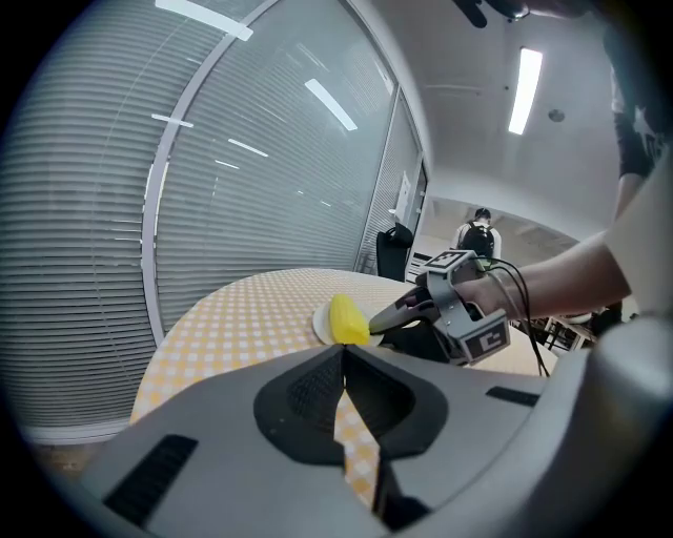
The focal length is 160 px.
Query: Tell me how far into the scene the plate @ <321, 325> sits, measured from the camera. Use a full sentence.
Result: The plate @ <321, 325> sits 26.0 cm from the camera.
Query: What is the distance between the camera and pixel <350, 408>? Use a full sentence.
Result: The distance between the camera and pixel <350, 408> comes out to 12.8 cm.
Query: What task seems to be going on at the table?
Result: Someone is using a hand-held gripper to handle a yellow corn-like object at a plate.
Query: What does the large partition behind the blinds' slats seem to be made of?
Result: Glass panels with metal frames
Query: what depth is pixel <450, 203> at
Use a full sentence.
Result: The range from the camera to pixel <450, 203> is 235.5 cm.
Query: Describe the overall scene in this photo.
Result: A fisheye view shows an indoor room with a round table covered by a checkered cloth, where a hand-held gripper reaches toward a yellow object on a pale plate. Glass panels with blinds line the left side, and ceiling lights shine above. In the background, a person wearing a dark backpack faces away from the camera.
